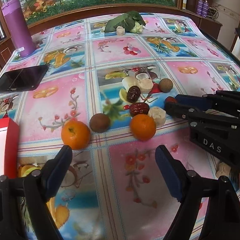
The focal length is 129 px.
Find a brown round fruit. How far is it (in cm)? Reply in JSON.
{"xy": [165, 85], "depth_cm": 18.4}
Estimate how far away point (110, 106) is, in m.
0.188
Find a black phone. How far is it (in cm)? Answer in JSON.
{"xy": [21, 79], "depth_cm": 23.3}
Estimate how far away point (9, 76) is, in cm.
24.4
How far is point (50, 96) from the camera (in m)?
0.208
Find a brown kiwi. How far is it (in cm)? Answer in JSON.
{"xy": [100, 122], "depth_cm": 15.1}
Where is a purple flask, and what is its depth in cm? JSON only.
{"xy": [18, 28], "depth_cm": 24.9}
